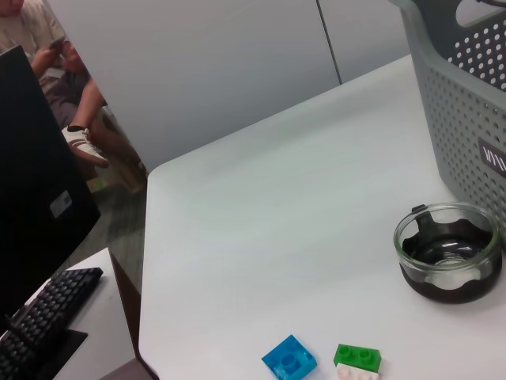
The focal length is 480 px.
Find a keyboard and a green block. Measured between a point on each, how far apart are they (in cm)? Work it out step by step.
Keyboard: pixel (57, 304), depth ≈ 87.8 cm
Green block: pixel (362, 358), depth ≈ 34.6 cm
Gap across the image ≈ 44.7 cm
Depth gap = 87.8 - 34.6 = 53.2 cm
Distance = √(gap across the image² + depth gap²) = √(44.7² + 53.2²) = 69.5 cm
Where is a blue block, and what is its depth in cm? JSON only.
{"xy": [290, 362], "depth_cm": 36.8}
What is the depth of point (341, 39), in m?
0.786
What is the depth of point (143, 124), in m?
0.842
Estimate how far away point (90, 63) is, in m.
0.787
